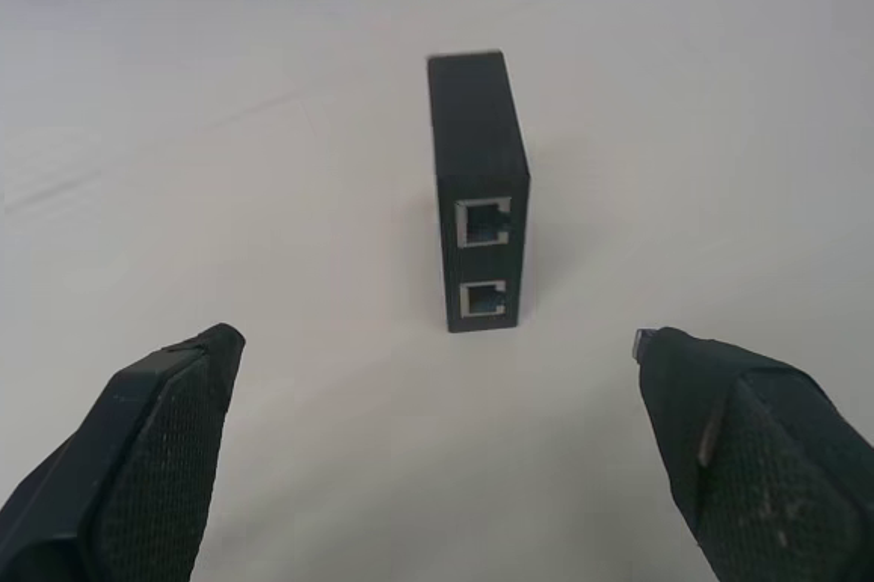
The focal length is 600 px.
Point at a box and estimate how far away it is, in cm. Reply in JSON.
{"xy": [477, 190], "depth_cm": 13.3}
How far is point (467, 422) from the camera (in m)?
0.146
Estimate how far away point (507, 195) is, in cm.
13.4
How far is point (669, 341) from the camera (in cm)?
9.1
